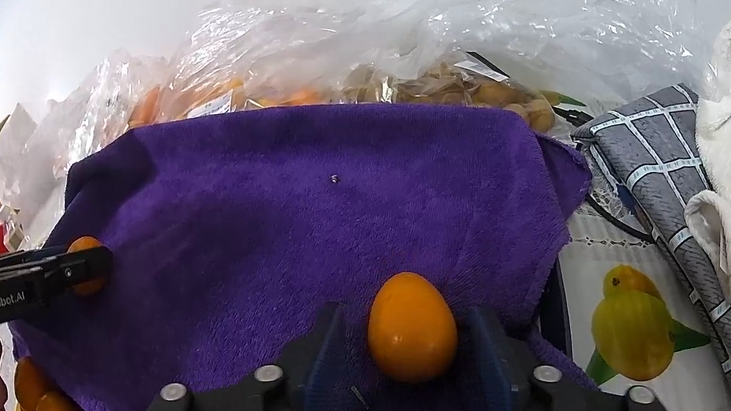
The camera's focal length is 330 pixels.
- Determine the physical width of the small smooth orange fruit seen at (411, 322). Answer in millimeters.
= 31
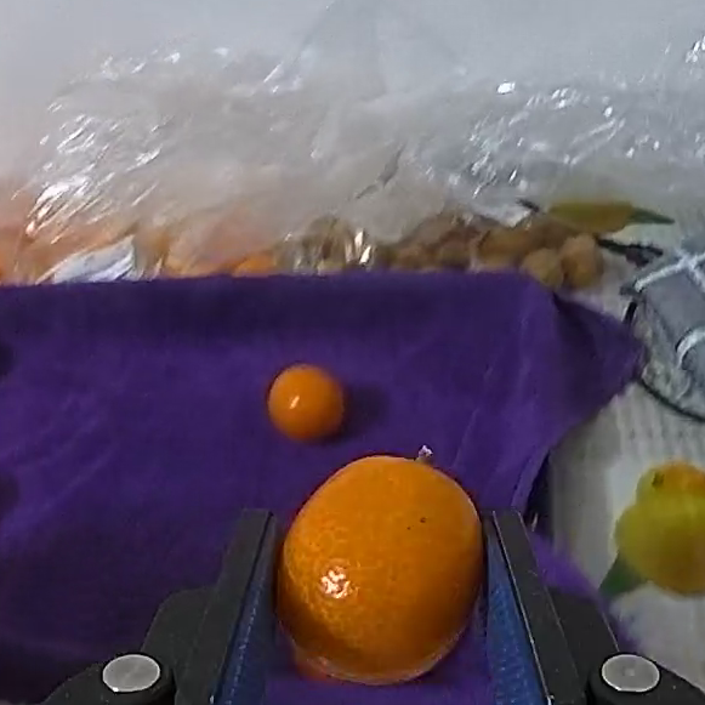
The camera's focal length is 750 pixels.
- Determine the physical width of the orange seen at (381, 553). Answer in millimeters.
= 29
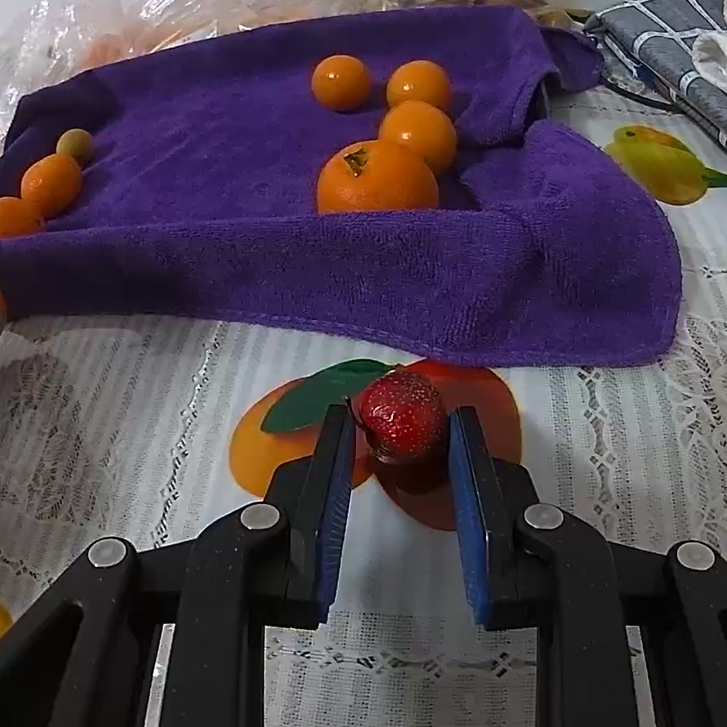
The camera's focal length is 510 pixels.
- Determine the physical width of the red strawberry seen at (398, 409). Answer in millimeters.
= 20
